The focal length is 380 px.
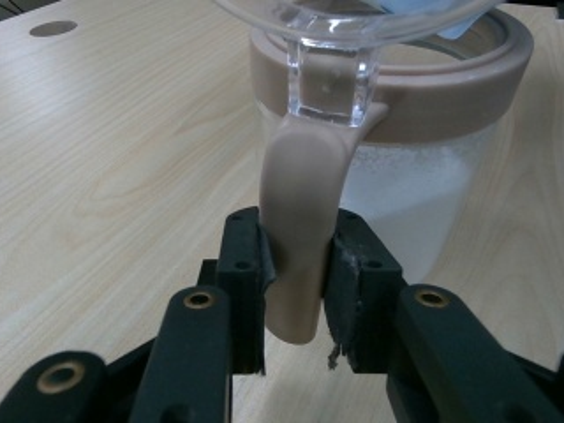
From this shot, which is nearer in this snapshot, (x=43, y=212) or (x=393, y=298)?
(x=393, y=298)

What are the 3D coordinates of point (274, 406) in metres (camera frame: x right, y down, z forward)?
(-0.003, 0.064, 0.125)

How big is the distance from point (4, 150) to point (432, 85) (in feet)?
0.84

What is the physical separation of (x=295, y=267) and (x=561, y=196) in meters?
0.19

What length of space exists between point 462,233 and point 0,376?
0.20 metres

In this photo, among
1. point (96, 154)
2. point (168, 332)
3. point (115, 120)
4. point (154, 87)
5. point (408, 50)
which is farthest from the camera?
point (154, 87)

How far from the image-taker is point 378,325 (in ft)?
0.25

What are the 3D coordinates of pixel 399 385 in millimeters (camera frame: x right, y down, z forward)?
(22, 33, 74)

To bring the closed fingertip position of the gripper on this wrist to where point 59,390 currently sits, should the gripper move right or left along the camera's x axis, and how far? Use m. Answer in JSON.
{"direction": "left", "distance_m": 0.034}

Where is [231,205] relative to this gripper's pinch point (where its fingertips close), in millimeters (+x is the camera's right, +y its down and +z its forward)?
(-29, -11, 83)

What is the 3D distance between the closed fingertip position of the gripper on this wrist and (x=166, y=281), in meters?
0.07

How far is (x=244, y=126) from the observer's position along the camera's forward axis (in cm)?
25.5

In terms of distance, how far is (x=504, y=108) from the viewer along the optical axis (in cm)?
10.5

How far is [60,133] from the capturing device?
24.8 centimetres

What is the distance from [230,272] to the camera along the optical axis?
7.1 cm

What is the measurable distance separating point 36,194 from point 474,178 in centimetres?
24.0

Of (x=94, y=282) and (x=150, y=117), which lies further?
(x=150, y=117)

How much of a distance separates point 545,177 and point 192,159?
19.8 centimetres

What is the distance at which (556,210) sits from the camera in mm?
196

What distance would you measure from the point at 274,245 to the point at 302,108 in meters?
0.03

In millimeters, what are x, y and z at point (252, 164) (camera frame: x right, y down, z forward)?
(-17, -27, 223)

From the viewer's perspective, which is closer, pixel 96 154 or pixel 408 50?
pixel 408 50

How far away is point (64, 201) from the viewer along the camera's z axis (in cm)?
19.7

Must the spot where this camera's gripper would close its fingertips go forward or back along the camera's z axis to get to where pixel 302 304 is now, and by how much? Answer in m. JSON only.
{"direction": "back", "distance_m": 0.023}

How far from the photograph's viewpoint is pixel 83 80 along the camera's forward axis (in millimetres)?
307

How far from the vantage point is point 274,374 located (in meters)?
0.13

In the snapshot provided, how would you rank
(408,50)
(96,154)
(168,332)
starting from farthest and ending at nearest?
1. (96,154)
2. (408,50)
3. (168,332)
